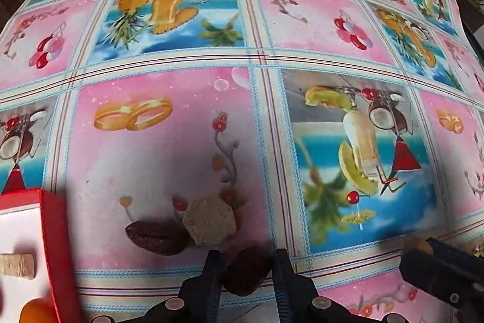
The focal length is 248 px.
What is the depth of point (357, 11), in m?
0.207
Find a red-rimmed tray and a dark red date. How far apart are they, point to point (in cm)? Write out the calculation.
Red-rimmed tray: at (55, 240), depth ≈ 10.6 cm
Dark red date: at (246, 274), depth ≈ 12.0 cm
Difference in the image plane ≈ 10.7 cm
Depth difference = 12.0 − 10.6 = 1.4 cm
Total distance = √(difference in the image plane² + depth difference²) = √(10.7² + 1.4²) = 10.8 cm
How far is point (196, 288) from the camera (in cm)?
8.8
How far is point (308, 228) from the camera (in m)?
0.139
